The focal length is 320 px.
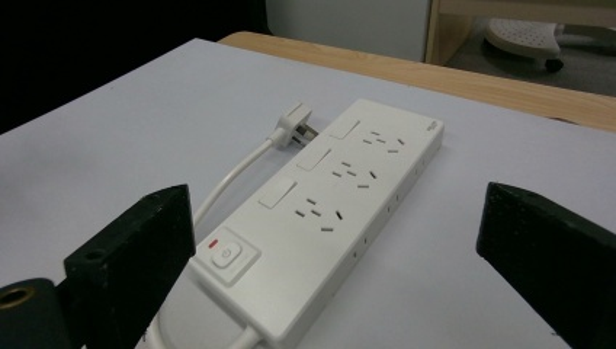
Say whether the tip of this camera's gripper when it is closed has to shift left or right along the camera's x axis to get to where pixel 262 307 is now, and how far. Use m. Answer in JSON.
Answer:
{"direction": "left", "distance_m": 0.034}

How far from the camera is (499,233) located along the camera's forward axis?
8.8cm

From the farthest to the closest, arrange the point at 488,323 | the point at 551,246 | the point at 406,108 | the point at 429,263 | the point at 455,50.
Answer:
1. the point at 455,50
2. the point at 406,108
3. the point at 429,263
4. the point at 488,323
5. the point at 551,246

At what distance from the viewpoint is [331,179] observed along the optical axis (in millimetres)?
235

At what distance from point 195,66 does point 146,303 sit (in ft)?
1.542

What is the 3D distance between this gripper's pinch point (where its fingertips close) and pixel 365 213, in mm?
103

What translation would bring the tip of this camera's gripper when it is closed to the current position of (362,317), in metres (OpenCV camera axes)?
(0.024, 0.078, 0.073)

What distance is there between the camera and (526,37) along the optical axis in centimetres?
147.9

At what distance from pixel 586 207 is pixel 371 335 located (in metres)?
0.176

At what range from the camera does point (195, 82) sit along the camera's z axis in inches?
17.37

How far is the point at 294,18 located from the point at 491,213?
5.707ft

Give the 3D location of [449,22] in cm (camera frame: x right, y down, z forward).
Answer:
(64.1, -68.3, 141.5)

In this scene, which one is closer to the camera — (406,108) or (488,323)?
(488,323)

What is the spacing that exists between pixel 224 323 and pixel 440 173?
196mm

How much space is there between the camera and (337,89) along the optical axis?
14.71 inches

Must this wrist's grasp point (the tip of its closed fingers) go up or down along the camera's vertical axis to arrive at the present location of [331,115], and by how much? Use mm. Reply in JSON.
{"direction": "up", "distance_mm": 69}

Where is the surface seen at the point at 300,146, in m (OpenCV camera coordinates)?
(-0.007, -0.027, 0.309)

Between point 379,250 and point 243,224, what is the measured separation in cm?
9.5

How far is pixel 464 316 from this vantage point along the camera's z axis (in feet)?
0.585

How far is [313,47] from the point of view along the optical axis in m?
0.518

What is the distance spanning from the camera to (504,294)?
7.24 inches

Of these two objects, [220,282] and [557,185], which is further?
[557,185]

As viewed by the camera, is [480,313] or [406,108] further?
[406,108]

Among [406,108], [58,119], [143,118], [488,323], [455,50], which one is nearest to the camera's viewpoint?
[488,323]

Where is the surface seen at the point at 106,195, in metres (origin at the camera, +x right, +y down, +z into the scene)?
(-0.188, 0.020, 0.294)

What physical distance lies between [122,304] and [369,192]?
0.584 feet

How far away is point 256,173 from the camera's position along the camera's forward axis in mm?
288
